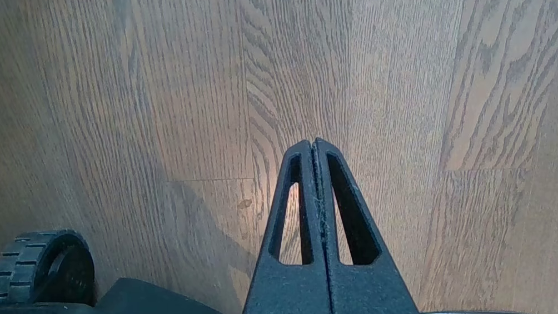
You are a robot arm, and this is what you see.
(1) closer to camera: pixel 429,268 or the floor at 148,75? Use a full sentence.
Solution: Checking pixel 429,268 against the floor at 148,75, the one with less depth is the floor at 148,75.
